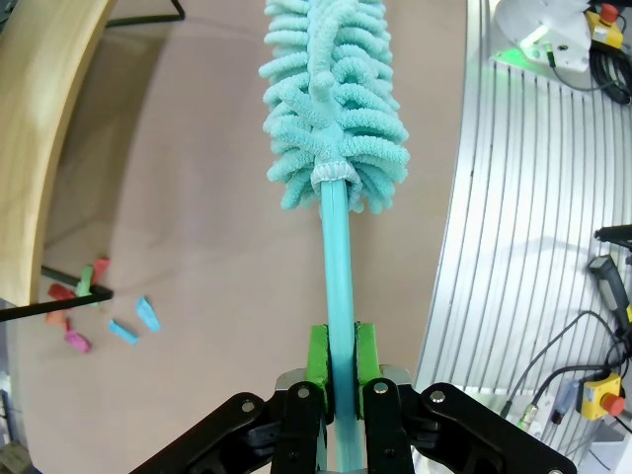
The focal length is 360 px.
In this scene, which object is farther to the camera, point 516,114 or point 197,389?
point 516,114

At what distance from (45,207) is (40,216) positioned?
1.1cm

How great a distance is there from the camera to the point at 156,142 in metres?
0.419

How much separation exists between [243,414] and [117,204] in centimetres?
41.8

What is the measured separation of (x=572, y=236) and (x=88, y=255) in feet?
2.580

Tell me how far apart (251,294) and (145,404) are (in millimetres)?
221

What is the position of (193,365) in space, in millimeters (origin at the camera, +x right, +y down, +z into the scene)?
(-157, 153, 412)

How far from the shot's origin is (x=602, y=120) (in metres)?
0.546

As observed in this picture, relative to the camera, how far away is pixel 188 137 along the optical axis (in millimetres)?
418

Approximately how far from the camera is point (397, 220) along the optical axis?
409 mm

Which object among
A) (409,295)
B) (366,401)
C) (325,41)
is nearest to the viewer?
(366,401)

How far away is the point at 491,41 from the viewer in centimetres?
55.2

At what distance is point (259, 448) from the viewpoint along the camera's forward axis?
0.097m

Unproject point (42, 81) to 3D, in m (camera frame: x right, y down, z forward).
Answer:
(-0.281, -0.164, 0.259)

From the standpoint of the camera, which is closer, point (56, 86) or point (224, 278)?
point (56, 86)

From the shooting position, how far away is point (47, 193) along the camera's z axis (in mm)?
267

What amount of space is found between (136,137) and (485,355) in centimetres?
62.8

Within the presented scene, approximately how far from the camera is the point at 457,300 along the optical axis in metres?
0.549

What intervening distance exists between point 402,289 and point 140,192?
346mm

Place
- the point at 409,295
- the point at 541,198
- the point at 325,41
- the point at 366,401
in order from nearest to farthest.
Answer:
the point at 366,401 → the point at 325,41 → the point at 409,295 → the point at 541,198

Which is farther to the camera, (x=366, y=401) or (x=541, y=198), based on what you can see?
(x=541, y=198)

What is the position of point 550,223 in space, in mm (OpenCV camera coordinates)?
(410, -35, 546)

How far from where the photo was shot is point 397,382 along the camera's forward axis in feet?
0.356
